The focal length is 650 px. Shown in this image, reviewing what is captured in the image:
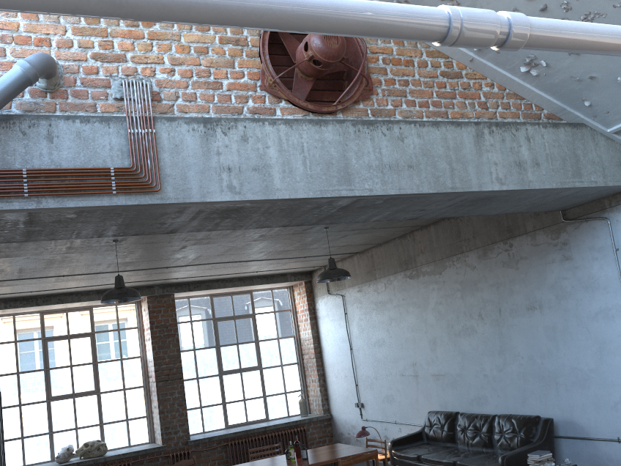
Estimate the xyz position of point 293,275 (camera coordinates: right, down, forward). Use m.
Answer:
(-0.37, 0.93, 14.04)

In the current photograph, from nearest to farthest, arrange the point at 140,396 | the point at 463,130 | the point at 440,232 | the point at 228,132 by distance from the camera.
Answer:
the point at 228,132 < the point at 463,130 < the point at 440,232 < the point at 140,396

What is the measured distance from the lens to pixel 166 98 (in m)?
4.98

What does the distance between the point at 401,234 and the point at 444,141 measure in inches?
203

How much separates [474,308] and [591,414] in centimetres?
224

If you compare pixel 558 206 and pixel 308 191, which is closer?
pixel 308 191

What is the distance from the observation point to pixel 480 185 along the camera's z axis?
19.5 ft

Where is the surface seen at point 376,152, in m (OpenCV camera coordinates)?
(0.56, -0.69, 5.55)

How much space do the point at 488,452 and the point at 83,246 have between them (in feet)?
19.3

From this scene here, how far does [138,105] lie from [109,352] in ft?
30.5

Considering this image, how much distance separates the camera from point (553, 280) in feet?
26.4

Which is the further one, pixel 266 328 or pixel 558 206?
pixel 266 328

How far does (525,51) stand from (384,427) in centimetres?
782

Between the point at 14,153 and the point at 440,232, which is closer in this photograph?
the point at 14,153

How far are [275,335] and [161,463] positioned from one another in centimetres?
374

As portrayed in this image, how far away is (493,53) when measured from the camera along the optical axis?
6.10 meters

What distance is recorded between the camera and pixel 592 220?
747cm

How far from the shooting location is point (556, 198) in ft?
22.6

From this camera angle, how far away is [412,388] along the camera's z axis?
35.8ft

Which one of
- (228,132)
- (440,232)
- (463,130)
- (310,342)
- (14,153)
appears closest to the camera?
(14,153)

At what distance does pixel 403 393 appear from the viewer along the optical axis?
11170 mm

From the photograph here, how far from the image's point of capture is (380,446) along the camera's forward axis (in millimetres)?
8667

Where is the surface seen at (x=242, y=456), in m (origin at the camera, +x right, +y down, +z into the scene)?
(-1.34, 4.36, 12.61)
